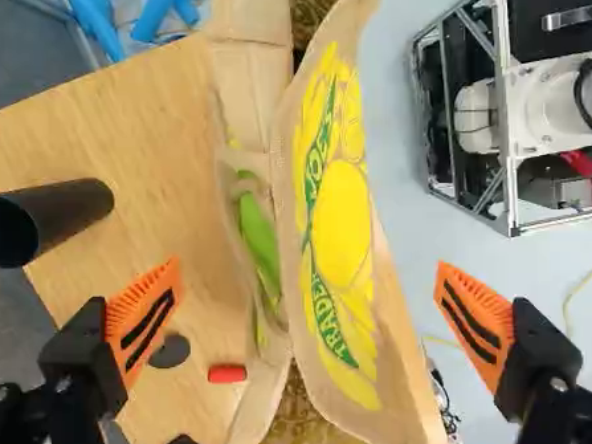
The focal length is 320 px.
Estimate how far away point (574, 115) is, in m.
0.572
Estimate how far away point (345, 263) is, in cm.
42.8
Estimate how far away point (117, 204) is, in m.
0.515
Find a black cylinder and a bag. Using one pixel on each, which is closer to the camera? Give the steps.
Black cylinder: at (39, 219), depth ≈ 35.3 cm
Bag: at (342, 227), depth ≈ 41.5 cm
Comparison: 35.3 < 41.5
Answer: black cylinder
